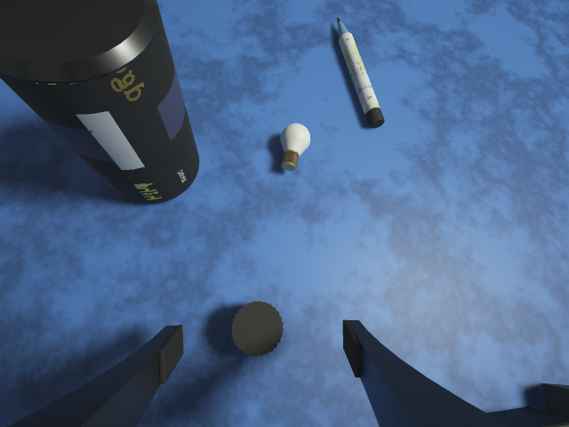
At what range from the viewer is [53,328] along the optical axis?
0.174 metres

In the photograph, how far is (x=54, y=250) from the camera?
18.9cm

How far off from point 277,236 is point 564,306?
232 millimetres

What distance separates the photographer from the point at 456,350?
7.99 inches

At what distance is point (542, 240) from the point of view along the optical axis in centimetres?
24.3

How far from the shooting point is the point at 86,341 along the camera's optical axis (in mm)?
174

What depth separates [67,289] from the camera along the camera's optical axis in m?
0.182

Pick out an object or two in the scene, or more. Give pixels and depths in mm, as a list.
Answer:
- can [104, 89]: 106 mm
- marker [360, 77]: 259 mm
- cap [257, 328]: 163 mm
- bulb [293, 144]: 218 mm

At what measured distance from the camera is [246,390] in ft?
0.582

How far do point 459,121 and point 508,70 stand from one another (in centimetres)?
10.5

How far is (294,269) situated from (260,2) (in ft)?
0.887

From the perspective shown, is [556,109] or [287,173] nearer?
[287,173]

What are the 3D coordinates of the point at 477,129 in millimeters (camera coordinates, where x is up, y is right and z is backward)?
(80, 185, -275)

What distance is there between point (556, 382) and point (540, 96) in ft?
0.896

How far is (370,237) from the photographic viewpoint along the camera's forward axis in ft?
0.730

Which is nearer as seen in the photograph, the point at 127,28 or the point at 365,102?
the point at 127,28

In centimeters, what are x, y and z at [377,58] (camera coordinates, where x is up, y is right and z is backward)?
(15.6, 9.3, -28.8)

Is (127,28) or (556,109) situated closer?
(127,28)
